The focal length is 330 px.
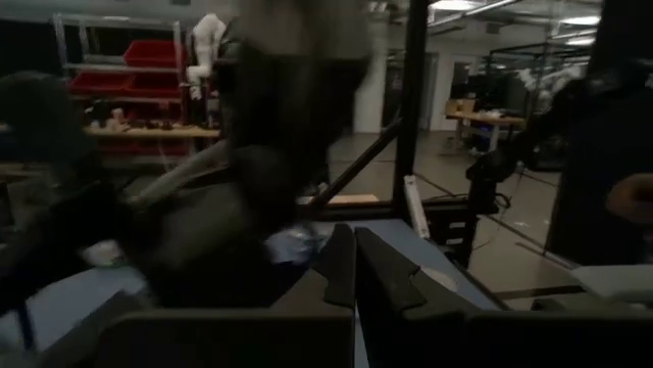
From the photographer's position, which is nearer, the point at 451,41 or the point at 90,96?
the point at 90,96

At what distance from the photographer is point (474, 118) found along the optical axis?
175.03 inches

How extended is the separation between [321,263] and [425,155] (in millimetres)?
4967

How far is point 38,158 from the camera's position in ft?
0.410

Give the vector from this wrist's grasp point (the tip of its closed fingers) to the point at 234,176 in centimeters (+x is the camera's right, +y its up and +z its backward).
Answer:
(-5.9, 2.5, -6.1)

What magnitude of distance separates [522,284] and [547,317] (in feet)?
7.763

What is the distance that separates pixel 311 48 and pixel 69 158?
105 millimetres

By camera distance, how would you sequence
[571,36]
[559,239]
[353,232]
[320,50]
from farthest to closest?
[571,36], [559,239], [320,50], [353,232]

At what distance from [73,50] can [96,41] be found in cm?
22.9

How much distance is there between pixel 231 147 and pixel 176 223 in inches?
2.01

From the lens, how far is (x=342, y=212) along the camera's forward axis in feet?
2.564

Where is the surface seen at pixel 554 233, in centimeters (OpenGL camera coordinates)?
(160.8, -33.0, -232.9)

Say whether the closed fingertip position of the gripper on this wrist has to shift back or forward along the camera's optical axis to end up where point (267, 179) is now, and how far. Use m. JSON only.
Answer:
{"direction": "forward", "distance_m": 0.055}

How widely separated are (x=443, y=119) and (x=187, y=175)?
5.125m

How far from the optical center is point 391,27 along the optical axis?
15.015 ft

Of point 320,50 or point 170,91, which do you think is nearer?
point 320,50

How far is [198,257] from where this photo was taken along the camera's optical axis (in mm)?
146

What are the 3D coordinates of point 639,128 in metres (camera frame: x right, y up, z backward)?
(1.742, 0.330, -1.834)

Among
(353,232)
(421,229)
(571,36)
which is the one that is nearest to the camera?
(353,232)

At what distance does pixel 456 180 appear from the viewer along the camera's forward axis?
142.28 inches

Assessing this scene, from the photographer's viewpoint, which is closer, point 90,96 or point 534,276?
point 534,276

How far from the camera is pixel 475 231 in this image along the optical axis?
2.778ft

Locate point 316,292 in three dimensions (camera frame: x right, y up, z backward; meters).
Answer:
(-0.002, -0.020, -0.064)

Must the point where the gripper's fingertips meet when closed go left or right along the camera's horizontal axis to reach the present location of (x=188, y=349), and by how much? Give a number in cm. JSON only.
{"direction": "left", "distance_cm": 2.6}

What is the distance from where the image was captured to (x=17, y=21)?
10.549 feet

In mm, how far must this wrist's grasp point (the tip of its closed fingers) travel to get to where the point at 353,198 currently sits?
765

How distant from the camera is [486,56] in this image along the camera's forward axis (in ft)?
15.343
